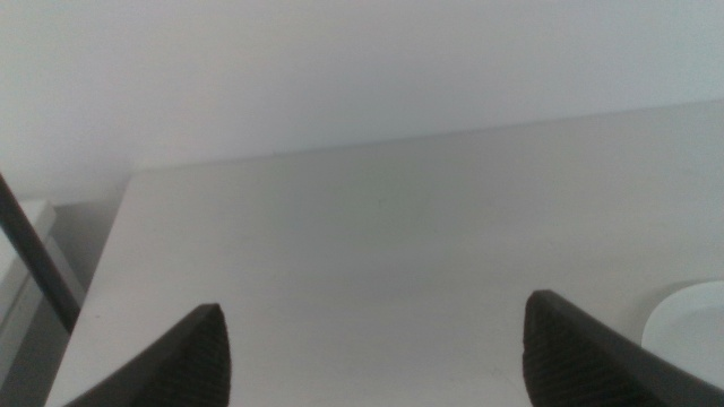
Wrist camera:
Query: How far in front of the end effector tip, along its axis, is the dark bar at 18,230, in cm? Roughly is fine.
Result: 27 centimeters.
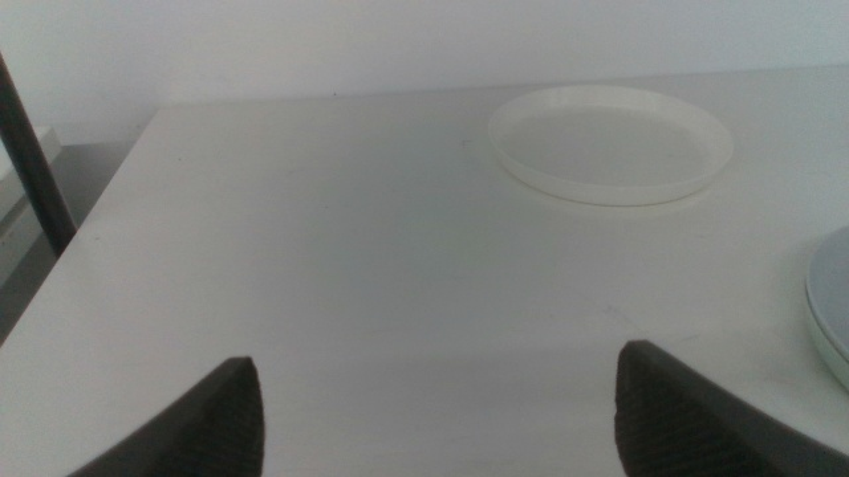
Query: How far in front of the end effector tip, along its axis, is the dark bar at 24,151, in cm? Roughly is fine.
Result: 28 centimeters.
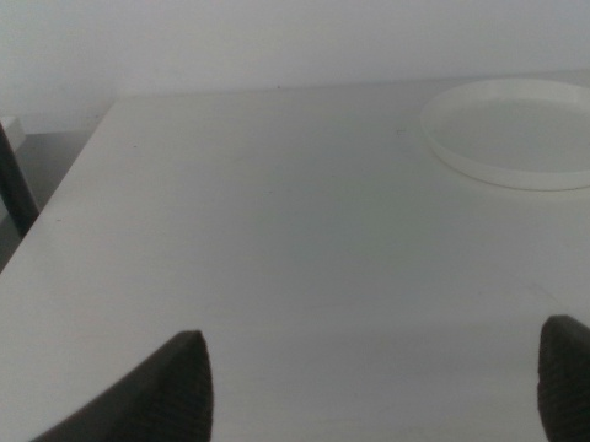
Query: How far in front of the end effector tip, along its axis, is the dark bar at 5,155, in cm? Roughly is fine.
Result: 28 centimeters.
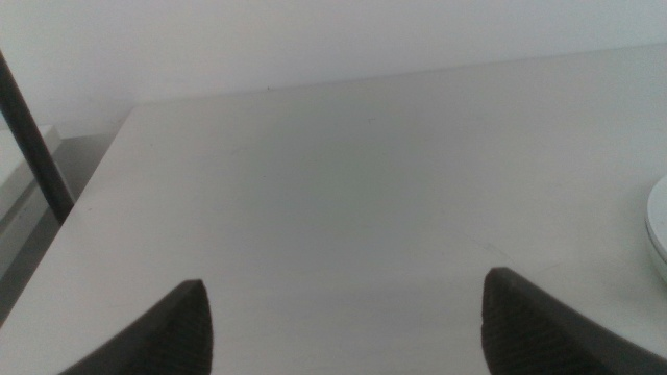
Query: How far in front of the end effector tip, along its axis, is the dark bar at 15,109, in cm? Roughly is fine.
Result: 28 centimeters.
